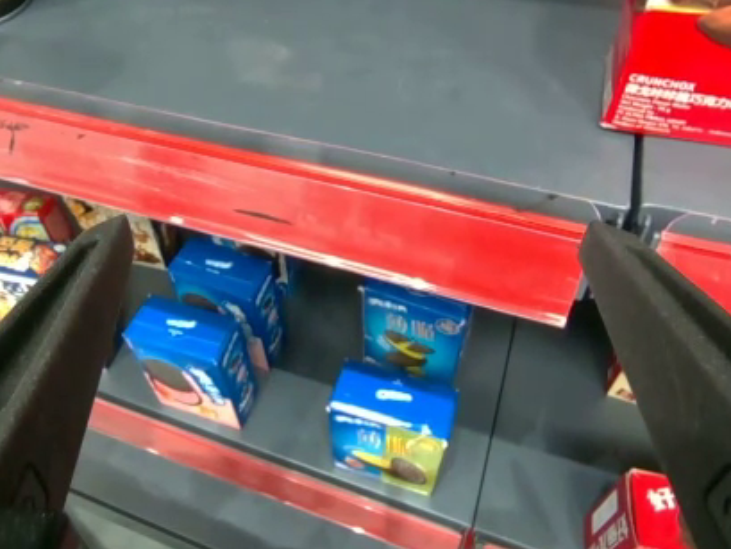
<question>whats closer to the camera the point at (99, 29) or the point at (186, 335)</question>
<answer>Pretty sure it's the point at (99, 29).</answer>
<question>What's the camera's distance to the point at (142, 471)? (Unit: cm)</question>
<answer>Roughly 65.9cm.</answer>
<question>Am I right that the point at (680, 181) is closer to the camera than the point at (715, 367), or not? True or false?</question>
<answer>False.</answer>
<question>In this picture, how far from the camera is the point at (515, 59)? (Unit: cm)</question>
<answer>Depth: 27.0cm.</answer>
